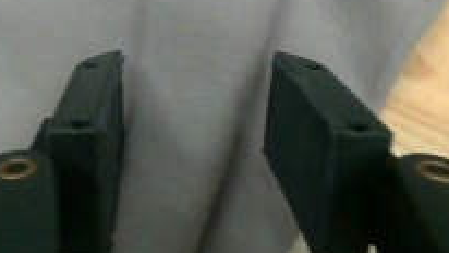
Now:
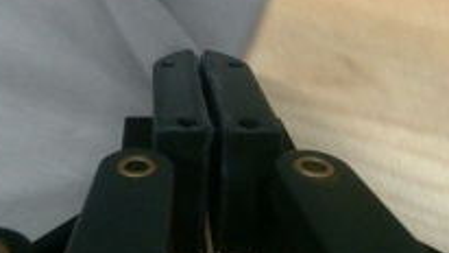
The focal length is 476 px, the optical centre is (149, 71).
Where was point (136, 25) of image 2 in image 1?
[333, 45]
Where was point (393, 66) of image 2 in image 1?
out of view
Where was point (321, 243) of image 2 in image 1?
on the gripper
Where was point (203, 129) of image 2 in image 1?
on the gripper
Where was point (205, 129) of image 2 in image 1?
on the gripper
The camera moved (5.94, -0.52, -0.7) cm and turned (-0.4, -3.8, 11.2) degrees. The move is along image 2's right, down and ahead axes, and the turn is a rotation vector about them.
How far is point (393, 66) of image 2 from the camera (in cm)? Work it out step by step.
Match in image 1: out of view, so can't triangulate
Estimated depth ≈ 12.0 cm
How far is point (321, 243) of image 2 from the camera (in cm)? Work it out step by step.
Match in image 1: it moves with the camera, so can't triangulate
Estimated depth ≈ 5.7 cm
